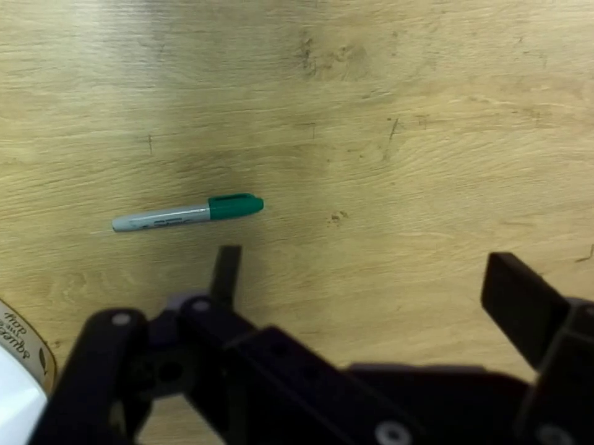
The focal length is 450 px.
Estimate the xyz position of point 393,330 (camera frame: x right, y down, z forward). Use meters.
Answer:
(0.118, 0.133, 0.563)

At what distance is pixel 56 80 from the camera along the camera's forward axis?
357mm

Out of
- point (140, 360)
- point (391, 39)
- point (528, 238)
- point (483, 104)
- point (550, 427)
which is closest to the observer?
point (550, 427)

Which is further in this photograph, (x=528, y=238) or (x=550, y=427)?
(x=528, y=238)

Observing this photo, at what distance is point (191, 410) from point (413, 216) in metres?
0.33

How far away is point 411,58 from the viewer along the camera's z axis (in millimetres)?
452

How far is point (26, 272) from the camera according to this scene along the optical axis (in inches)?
15.73

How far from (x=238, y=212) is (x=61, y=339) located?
0.21m

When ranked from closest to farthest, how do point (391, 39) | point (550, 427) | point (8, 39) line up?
point (550, 427) → point (8, 39) → point (391, 39)

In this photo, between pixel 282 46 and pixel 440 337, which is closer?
pixel 282 46

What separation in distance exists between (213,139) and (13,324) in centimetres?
24.3

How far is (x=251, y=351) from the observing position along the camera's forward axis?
90 mm

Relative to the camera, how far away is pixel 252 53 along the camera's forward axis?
1.313ft

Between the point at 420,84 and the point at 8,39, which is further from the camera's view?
the point at 420,84

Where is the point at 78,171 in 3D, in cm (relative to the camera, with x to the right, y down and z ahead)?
(-19.1, -4.5, 38.5)

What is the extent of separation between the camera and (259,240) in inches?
18.29

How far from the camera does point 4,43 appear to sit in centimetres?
33.7

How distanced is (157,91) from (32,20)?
0.10 metres

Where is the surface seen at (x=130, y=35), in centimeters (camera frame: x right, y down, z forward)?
(-13.6, -15.3, 36.4)

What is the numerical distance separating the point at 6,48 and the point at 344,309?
0.41 meters

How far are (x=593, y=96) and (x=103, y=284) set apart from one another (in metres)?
0.57

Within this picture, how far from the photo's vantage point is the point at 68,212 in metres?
0.39

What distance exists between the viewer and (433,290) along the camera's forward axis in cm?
56.2
